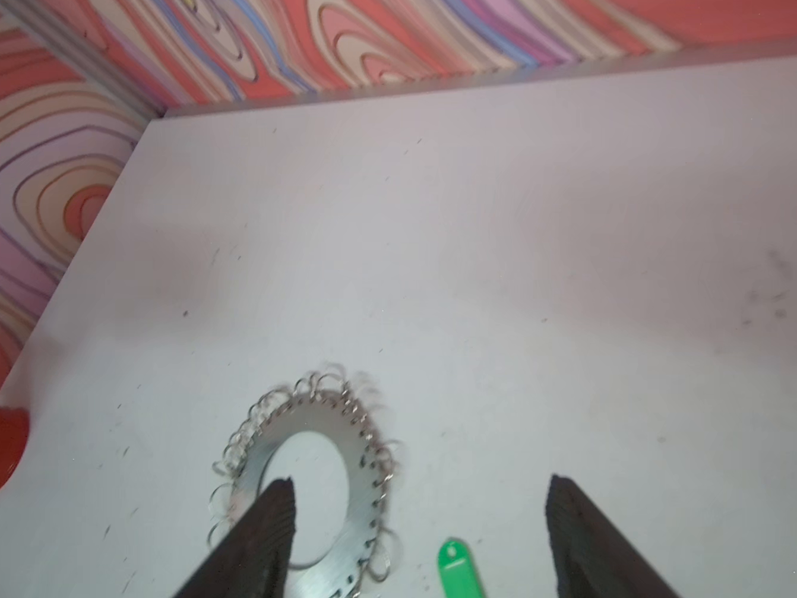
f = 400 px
- Determine the left-right offset of the green tag @ (456, 565) from the fingertips. Reply in plain English.
- To be in line with the green tag @ (456, 565), the fingertips should slide 22 mm to the right.
- up/down in my cam frame to face the green tag @ (456, 565)
Reply in plain English.
- Judging by the wrist camera, the tool tip reaches alignment with the green tag @ (456, 565) by moving down.
- What's the approach distance from the fingertips to the green tag @ (456, 565)? Reply in plain English.
- Moving straight along its axis, the tool tip reaches the level of the green tag @ (456, 565) after 85 mm.
